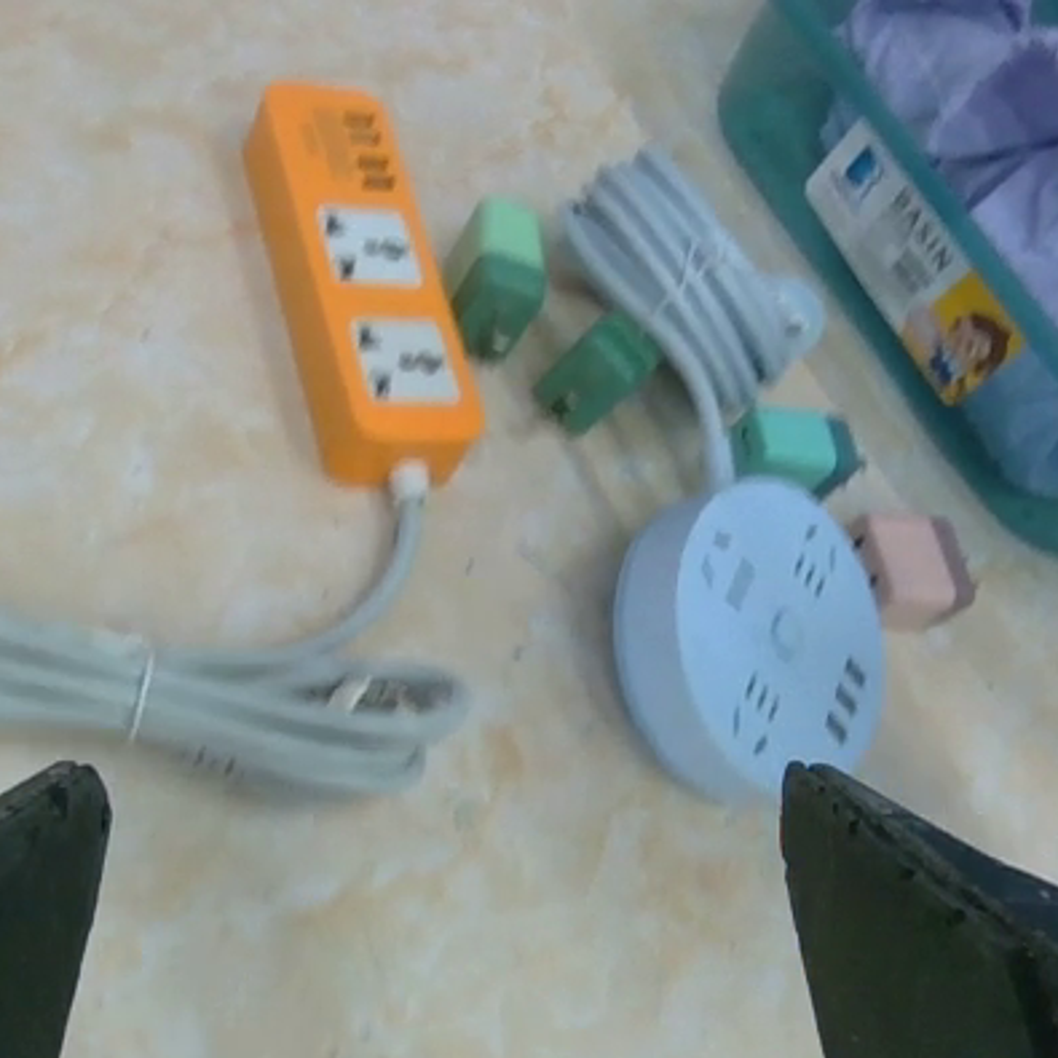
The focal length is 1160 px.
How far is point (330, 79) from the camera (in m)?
0.486
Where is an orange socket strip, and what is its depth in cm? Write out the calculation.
Position in the image: (352, 266)
Edge pixels: (283, 303), (436, 263)
Span in the image = √((436 - 283)² + (303 - 263)²) = 158 px
Physical span ≈ 5.6 cm
Distance from the camera = focal length × physical span / span in the image = 1160 × 5.6 / 158 = 41.1 cm
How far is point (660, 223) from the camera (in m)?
0.400
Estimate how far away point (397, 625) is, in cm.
38.2
